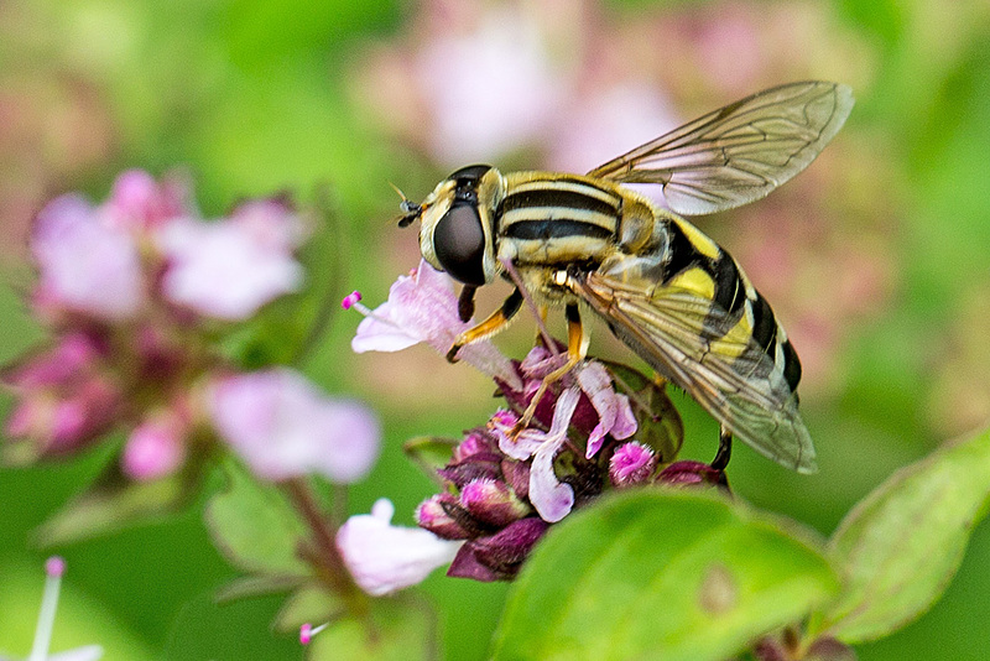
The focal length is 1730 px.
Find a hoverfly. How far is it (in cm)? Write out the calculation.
Position in the image: (652, 256)
Endpoints: (404, 204), (767, 305)
Apparent span = √((767 - 404)² + (305 - 204)²) = 377 px
True span ≈ 1.2 cm
Distance = focal length × true span / apparent span = 1730 × 1.2 / 377 = 5.5 cm
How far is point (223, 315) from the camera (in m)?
0.06
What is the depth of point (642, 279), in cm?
5.4
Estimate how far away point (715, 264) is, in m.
0.06
